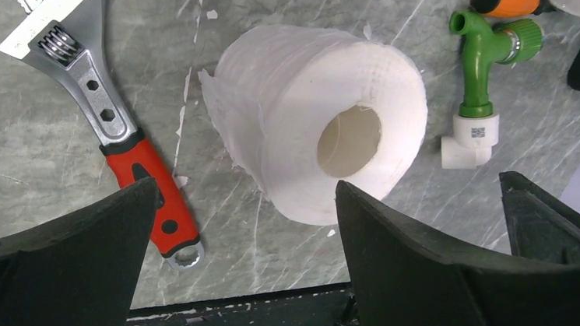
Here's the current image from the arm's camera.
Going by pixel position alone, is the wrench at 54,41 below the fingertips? no
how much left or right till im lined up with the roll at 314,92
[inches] right by 1.2 in
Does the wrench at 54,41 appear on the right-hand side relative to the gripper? no
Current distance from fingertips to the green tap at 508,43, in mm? about 291 mm
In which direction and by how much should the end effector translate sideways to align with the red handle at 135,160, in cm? left by 7.8 cm
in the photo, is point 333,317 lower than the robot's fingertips yes
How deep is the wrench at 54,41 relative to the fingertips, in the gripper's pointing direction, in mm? about 81 mm
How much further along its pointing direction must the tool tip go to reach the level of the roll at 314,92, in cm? about 3.6 cm
